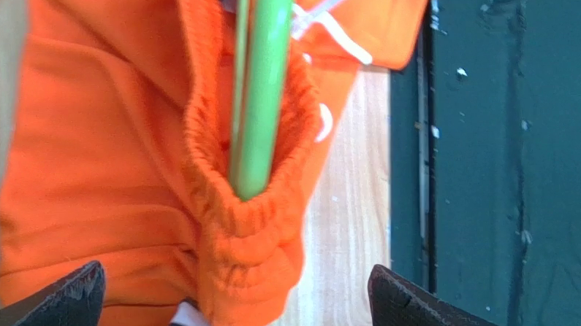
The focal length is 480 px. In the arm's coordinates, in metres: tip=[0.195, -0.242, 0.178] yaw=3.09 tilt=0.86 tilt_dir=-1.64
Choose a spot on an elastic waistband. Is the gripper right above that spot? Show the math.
Elastic waistband: at (248, 225)
Going straight down, the gripper lands at: (234, 267)
Gap right in the picture ≈ 0.004 m
Gap up in the picture ≈ 0.016 m
Picture right, in the arm's axes = (cos(yaw), sin(yaw)) = (cos(3.09), sin(3.09)) = (-0.999, 0.052)
Picture up, in the arm's axes = (-sin(yaw), cos(yaw)) = (-0.052, -0.999)
Move = gap right * picture right + gap up * picture up = 0.004 * (-0.999, 0.052) + 0.016 * (-0.052, -0.999) = (-0.005, -0.016) m
New position = tip + move = (0.195, -0.242) + (-0.005, -0.016) = (0.190, -0.258) m
Distance to move = sqrt((-0.005)^2 + (-0.016)^2) = 0.017 m
Lined up (within 0.02 m)? 0.017 < 0.02, so yes
